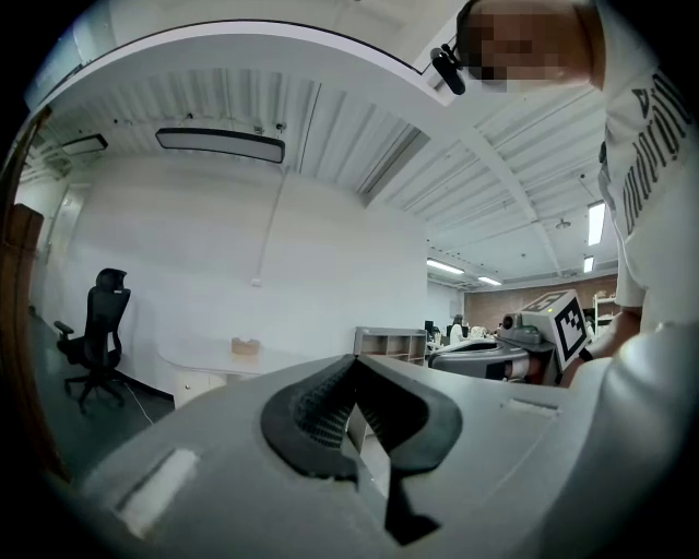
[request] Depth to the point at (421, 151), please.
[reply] 1112 mm
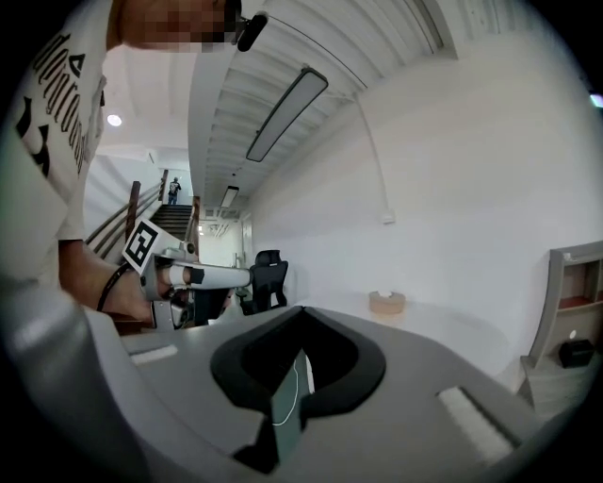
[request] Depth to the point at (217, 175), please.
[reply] 2434 mm
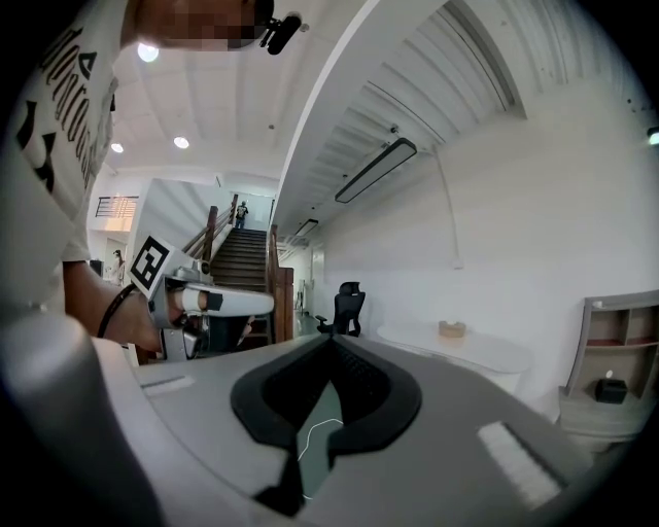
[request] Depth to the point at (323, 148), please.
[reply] 1593 mm
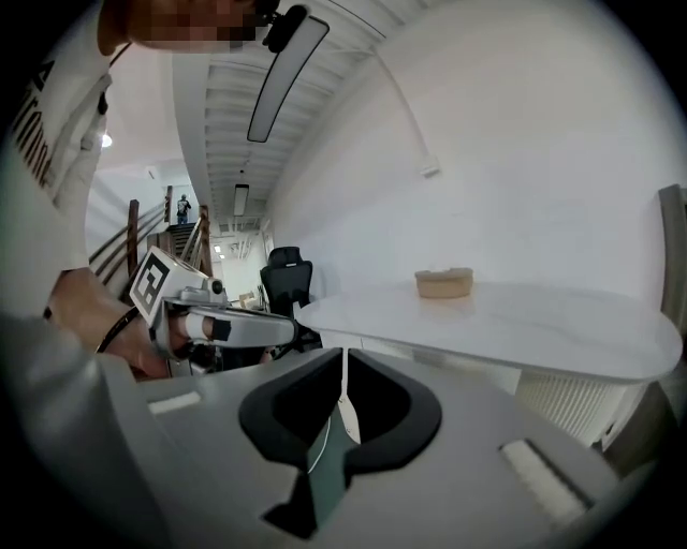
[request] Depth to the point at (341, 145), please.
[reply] 1222 mm
